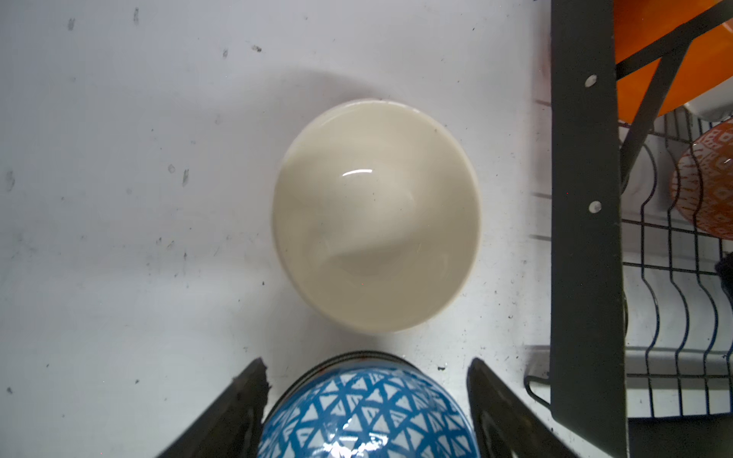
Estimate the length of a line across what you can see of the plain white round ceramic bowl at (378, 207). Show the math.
True size ≈ 11.3 cm
Opposite edges: (376, 100), (376, 333)
Size in the image = 333 - 100 = 233 px
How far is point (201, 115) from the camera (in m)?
0.191
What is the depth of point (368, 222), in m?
0.190
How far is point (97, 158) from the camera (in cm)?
17.4
